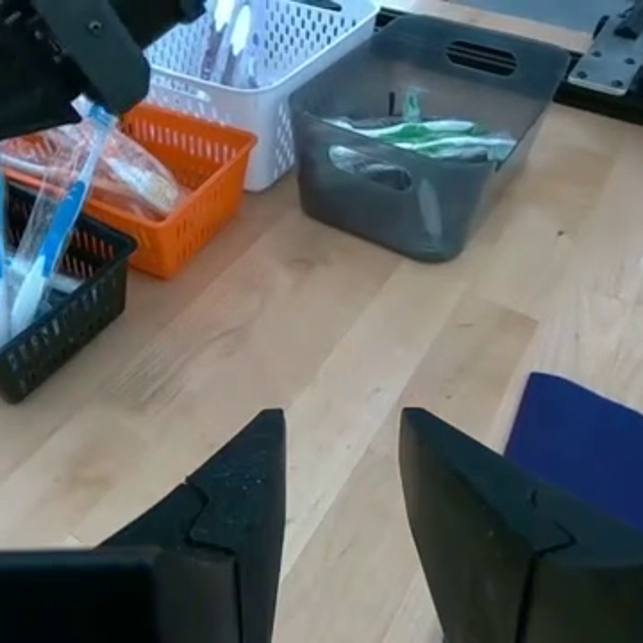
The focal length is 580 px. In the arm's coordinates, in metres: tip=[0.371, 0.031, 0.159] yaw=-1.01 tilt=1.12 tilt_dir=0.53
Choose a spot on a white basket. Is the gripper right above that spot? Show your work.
White basket: pixel (281, 81)
Spot straight below the gripper: below the image
Offset right in the image ~ -0.009 m
Offset up in the image ~ 0.313 m
Image right, in the arm's axes = (cos(yaw), sin(yaw)) = (cos(-1.01), sin(-1.01)) = (0.532, -0.847)
Image up, in the arm's axes = (-sin(yaw), cos(yaw)) = (0.847, 0.532)
Move = offset right * image right + offset up * image up = -0.009 * (0.532, -0.847) + 0.313 * (0.847, 0.532) = (0.260, 0.174) m
Goal = tip + move = (0.371, 0.031) + (0.260, 0.174) = (0.631, 0.205) m
Distance to move = sqrt(0.260**2 + 0.174**2) = 0.313 m
Lined up (within 0.02 m)? 0.313 >= 0.02, so no
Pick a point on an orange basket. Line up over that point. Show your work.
Orange basket: pixel (165, 199)
Spot straight below the gripper: below the image
Offset right in the image ~ -0.077 m
Offset up in the image ~ 0.235 m
Image right, in the arm's axes = (cos(yaw), sin(yaw)) = (cos(-1.01), sin(-1.01)) = (0.532, -0.847)
Image up, in the arm's axes = (-sin(yaw), cos(yaw)) = (0.847, 0.532)
Move = offset right * image right + offset up * image up = -0.077 * (0.532, -0.847) + 0.235 * (0.847, 0.532) = (0.158, 0.190) m
Goal = tip + move = (0.371, 0.031) + (0.158, 0.190) = (0.529, 0.221) m
Distance to move = sqrt(0.158**2 + 0.190**2) = 0.247 m
Lined up already (within 0.02 m)? 0.247 >= 0.02, so no
